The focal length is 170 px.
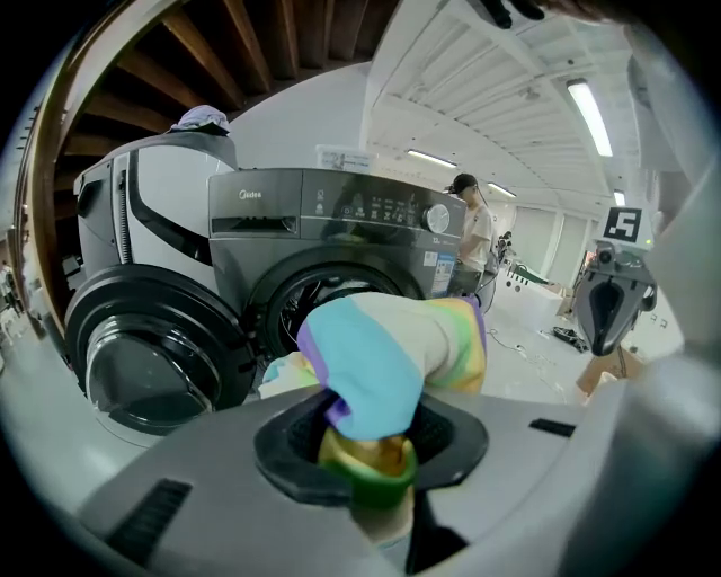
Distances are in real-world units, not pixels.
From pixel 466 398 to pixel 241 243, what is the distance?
1.315 feet

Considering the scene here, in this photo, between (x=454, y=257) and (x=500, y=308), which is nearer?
(x=454, y=257)

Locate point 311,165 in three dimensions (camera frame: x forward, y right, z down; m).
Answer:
(1.342, -0.487, -1.209)

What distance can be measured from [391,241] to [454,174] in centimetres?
490.9

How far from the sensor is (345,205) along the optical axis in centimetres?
30.0

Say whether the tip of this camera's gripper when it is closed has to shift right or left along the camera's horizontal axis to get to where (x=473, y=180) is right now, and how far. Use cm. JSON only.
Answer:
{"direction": "right", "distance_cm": 89.5}

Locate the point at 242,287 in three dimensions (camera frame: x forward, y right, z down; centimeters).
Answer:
(32.7, -26.4, -1.1)

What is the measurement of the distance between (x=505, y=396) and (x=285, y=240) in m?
1.860

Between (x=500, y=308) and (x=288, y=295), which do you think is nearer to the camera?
(x=288, y=295)

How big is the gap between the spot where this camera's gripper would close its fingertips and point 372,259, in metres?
0.281

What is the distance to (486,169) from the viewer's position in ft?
9.722

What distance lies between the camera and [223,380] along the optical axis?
0.301 m

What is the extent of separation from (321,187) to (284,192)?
0.229 ft

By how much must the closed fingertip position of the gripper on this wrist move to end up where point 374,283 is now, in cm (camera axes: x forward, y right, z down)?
(28.7, 1.9, -7.6)

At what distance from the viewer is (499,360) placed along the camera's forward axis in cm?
144.3

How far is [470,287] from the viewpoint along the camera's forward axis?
995 millimetres

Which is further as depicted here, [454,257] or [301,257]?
[454,257]

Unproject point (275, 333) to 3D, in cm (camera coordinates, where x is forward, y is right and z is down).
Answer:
(39.9, -22.4, 10.2)

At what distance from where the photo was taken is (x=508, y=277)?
8.320 feet

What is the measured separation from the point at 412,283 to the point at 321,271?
0.219m

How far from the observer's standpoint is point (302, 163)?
1313 millimetres

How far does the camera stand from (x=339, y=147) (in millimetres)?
357

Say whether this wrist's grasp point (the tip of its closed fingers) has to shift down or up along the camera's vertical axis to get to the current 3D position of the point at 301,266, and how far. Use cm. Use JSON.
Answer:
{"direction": "up", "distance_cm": 10.9}

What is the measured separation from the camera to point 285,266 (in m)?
0.329

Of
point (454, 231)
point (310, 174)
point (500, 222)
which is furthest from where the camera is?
point (500, 222)

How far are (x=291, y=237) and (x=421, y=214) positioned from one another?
0.906ft

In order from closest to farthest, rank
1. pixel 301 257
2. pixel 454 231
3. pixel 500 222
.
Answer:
1. pixel 301 257
2. pixel 454 231
3. pixel 500 222
